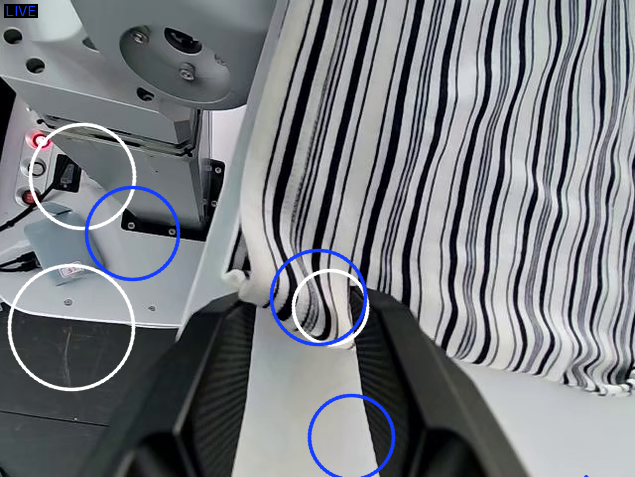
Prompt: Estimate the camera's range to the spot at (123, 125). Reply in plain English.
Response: Approximately 7.8 in.

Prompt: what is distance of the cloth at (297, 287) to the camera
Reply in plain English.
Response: Around 3.6 in.

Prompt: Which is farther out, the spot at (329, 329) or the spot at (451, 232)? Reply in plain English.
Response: That would be the spot at (451, 232).

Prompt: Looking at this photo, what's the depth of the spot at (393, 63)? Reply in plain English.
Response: The depth is 4.8 in.

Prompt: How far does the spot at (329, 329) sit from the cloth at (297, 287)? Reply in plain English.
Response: The distance is about 0.8 in.

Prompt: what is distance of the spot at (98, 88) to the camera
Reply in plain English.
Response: It's roughly 6.6 in from the lens.

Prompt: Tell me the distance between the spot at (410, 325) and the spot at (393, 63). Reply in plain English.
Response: roughly 4.2 in

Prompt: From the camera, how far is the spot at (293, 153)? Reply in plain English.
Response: The spot at (293, 153) sits about 4.3 in away.

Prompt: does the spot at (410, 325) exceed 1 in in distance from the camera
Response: yes

